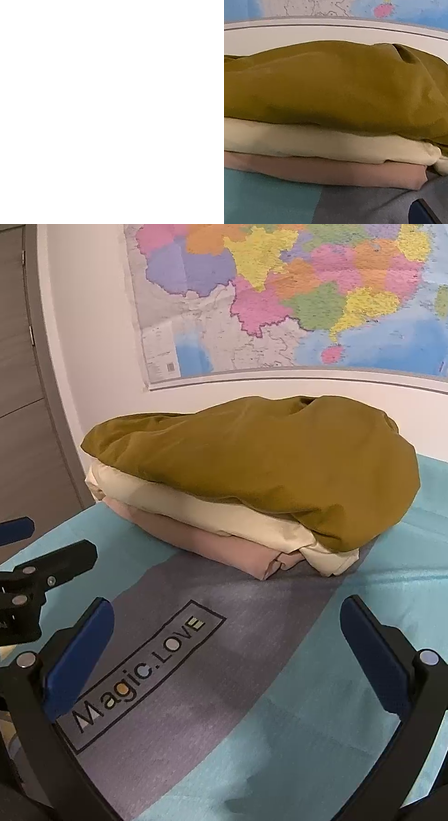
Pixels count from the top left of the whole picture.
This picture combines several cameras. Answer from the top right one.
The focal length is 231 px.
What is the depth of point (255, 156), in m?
0.27
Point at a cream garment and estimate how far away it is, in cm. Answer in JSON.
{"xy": [284, 138], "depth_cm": 24.9}
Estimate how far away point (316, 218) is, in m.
0.22
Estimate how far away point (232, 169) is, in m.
0.28
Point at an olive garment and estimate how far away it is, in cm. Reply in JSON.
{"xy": [321, 94], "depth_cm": 23.4}
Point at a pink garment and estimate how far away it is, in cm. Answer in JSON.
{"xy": [313, 167], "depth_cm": 25.1}
